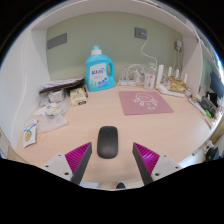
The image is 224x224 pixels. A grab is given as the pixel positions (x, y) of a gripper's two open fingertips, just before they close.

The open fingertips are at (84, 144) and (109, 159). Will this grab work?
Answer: No

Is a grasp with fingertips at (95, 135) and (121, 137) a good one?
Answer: Yes

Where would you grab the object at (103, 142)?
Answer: [[94, 141], [121, 141]]

